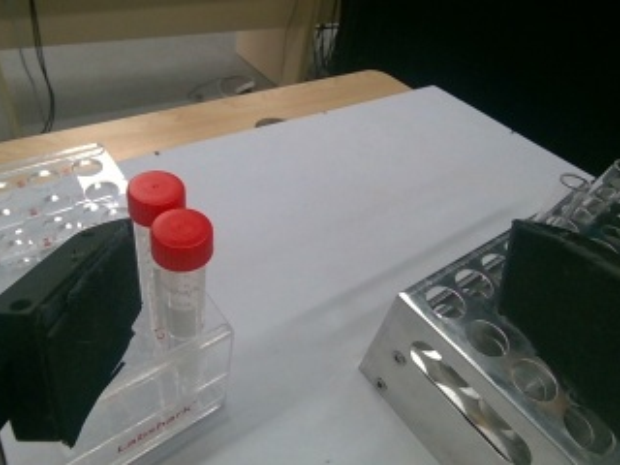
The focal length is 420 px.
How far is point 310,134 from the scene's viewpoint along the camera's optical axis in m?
0.439

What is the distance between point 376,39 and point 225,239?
124.9cm

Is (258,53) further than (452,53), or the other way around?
(258,53)

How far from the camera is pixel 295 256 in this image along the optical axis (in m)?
0.310

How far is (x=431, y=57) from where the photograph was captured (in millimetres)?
1183

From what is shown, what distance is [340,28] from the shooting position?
55.88 inches

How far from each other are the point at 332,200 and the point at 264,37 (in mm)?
1824

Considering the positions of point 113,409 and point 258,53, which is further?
point 258,53

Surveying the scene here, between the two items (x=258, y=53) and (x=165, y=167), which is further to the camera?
(x=258, y=53)

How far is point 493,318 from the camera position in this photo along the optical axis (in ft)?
0.669

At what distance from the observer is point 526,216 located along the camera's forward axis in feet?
1.320

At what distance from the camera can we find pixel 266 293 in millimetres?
281

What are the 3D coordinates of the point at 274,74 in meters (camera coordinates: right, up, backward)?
(-0.171, 0.740, -1.962)

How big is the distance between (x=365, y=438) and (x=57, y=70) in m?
2.160

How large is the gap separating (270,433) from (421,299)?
104 millimetres

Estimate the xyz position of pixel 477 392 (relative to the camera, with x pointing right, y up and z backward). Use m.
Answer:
(0.072, -0.069, -0.187)

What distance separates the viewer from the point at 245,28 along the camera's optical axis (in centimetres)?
158.1

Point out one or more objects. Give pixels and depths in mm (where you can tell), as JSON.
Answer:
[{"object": "clear plastic rack", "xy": [194, 386]}, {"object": "metal rack", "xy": [446, 340], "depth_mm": 192}]
